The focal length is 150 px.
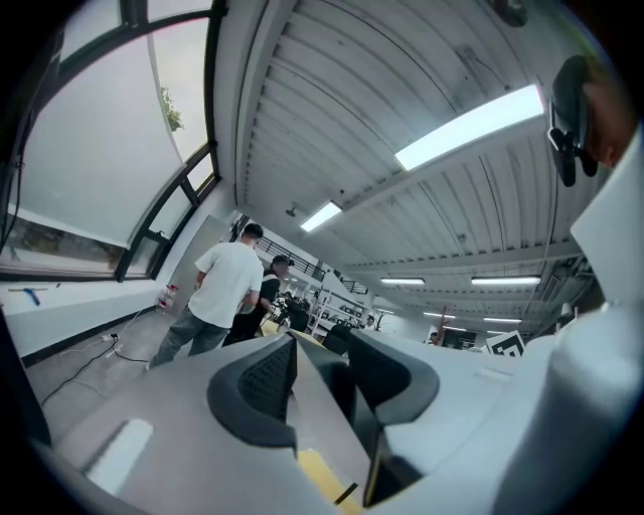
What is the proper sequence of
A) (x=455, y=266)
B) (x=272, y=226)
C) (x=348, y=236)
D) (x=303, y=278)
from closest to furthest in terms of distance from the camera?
1. (x=455, y=266)
2. (x=348, y=236)
3. (x=272, y=226)
4. (x=303, y=278)

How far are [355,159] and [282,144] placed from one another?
1.01 meters

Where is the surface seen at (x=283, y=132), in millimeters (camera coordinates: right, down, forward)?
(-483, -1559, 1555)

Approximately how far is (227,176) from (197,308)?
2.50 metres

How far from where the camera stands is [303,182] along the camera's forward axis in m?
2.31

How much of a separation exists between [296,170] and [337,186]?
2.226 ft

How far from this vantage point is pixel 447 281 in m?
3.07

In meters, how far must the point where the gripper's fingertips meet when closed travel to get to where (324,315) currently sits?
4.20

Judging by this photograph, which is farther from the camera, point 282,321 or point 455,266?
point 455,266

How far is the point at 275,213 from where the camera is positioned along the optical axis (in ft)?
12.10

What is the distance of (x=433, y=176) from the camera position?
1.33 meters

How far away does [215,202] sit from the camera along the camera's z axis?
93.81 inches

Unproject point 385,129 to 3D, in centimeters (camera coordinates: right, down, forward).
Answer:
(60.8, -122.0, 113.5)

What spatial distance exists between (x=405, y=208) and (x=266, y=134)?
2.16 metres

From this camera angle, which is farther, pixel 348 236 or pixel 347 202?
pixel 348 236

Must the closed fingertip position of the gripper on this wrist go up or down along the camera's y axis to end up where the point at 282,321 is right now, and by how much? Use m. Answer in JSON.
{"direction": "down", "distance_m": 0.777}

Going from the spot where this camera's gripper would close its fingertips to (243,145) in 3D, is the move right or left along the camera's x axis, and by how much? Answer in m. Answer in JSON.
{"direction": "left", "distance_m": 1.114}

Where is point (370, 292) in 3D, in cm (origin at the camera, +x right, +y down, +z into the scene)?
(145.9, 105.7, 437.6)

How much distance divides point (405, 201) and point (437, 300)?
3509 mm

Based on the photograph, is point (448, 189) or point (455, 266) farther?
point (455, 266)

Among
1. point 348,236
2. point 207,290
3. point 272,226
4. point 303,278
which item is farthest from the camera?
point 303,278

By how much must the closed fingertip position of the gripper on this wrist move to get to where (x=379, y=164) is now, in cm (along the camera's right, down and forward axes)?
(65.2, -111.4, 141.3)

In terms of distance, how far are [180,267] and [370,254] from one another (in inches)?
153.02

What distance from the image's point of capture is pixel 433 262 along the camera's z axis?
8.636 feet

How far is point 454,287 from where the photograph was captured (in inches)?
123.55

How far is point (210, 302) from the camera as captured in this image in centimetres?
91.3

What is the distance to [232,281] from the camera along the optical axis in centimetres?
100.3
